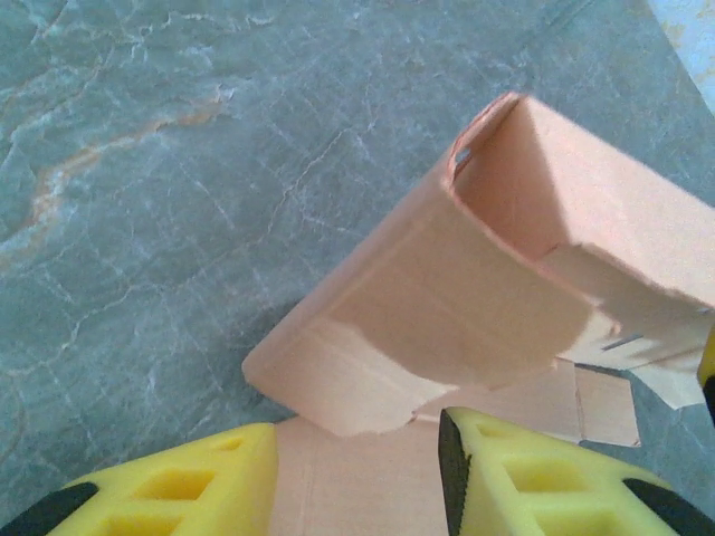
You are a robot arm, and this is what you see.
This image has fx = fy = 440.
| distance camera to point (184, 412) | 13.1 cm |
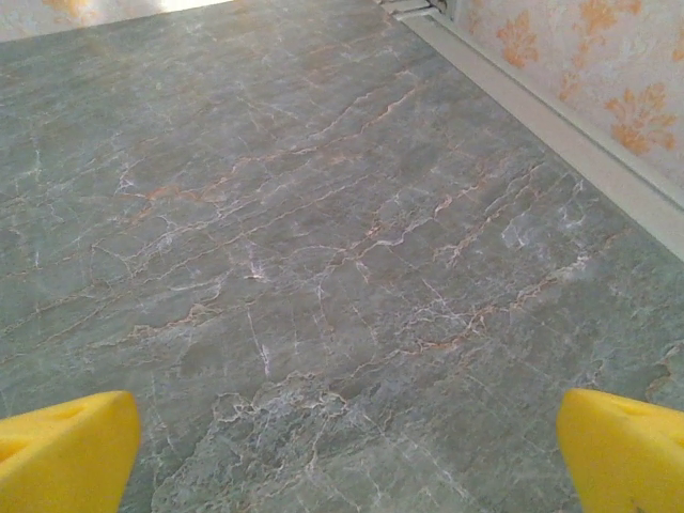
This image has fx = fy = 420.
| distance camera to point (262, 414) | 14.2 cm |
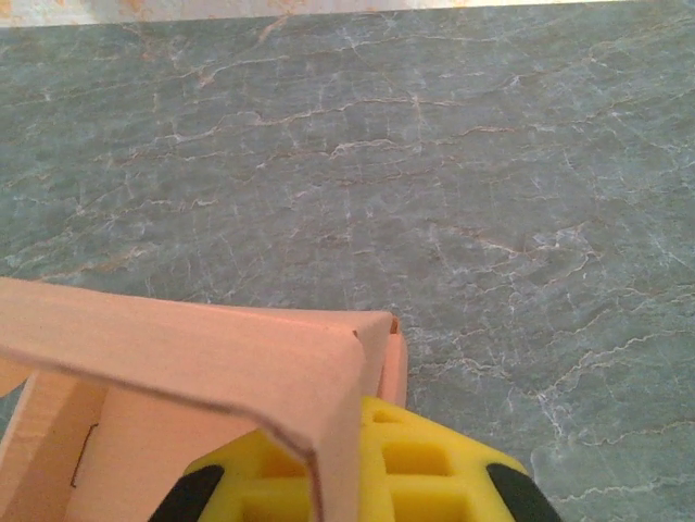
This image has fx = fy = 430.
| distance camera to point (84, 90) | 34.5 cm |
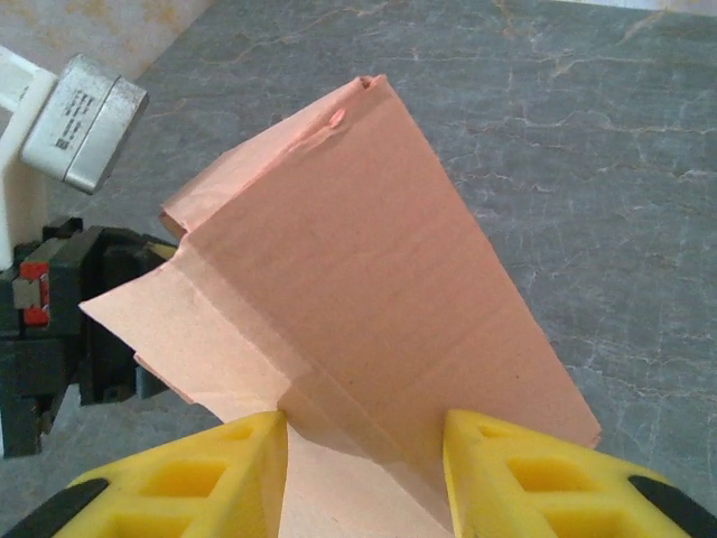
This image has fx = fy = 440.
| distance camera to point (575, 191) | 31.1 cm |
